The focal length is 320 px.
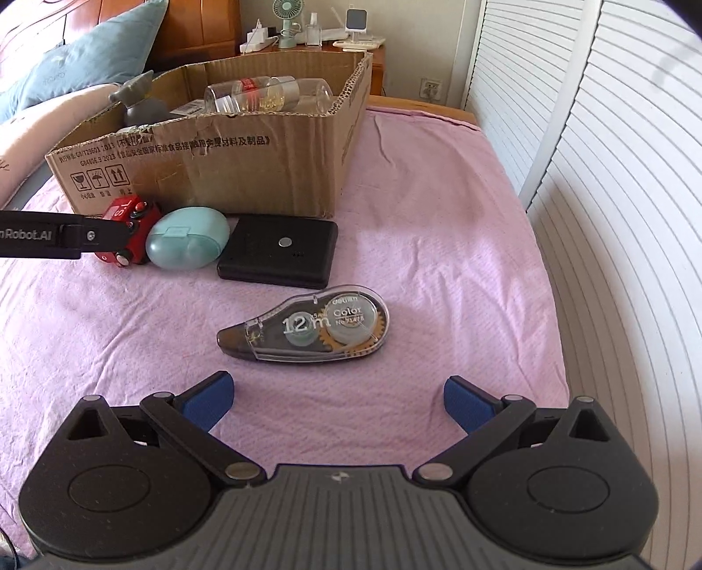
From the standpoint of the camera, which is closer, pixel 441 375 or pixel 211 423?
pixel 211 423

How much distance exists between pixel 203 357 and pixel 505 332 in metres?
0.164

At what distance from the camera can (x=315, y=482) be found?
0.054 m

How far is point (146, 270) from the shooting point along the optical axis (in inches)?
7.57

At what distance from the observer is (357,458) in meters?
0.132

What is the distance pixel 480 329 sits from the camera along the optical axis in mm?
168

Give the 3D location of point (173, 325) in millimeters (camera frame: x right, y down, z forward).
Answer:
(-95, 13, 170)

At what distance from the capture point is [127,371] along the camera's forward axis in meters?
0.151

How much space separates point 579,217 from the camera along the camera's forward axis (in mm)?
373

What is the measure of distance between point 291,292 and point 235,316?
3.5cm

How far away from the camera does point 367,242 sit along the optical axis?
0.678ft

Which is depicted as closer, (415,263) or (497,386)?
(497,386)

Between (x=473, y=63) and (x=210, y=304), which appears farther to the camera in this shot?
(x=473, y=63)

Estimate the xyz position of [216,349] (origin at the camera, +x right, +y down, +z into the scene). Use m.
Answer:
(-0.065, 0.025, 0.162)

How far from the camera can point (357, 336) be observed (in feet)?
0.515

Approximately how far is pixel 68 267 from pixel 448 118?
42.6cm

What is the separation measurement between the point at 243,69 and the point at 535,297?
0.404 metres
